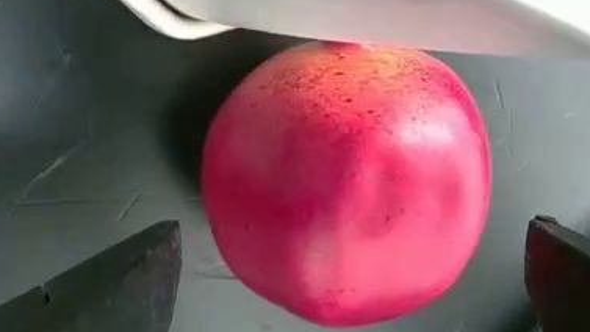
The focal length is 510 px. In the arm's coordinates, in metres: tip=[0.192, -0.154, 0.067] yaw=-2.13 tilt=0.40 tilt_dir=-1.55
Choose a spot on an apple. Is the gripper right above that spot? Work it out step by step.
Apple: at (346, 180)
Where the gripper would land: (363, 248)
Gap right in the image: about -0.005 m
Gap up in the image: about 0.015 m
Image right, in the arm's axes = (cos(yaw), sin(yaw)) = (cos(-2.13), sin(-2.13)) = (-0.531, -0.848)
Image up, in the arm's axes = (-sin(yaw), cos(yaw)) = (0.848, -0.531)
Move = gap right * image right + gap up * image up = -0.005 * (-0.531, -0.848) + 0.015 * (0.848, -0.531) = (0.015, -0.004) m
Goal = tip + move = (0.192, -0.154) + (0.015, -0.004) = (0.207, -0.158) m
Distance to move = sqrt(0.015^2 + (-0.004)^2) = 0.016 m
Lined up (within 0.02 m)? 0.016 < 0.02, so yes
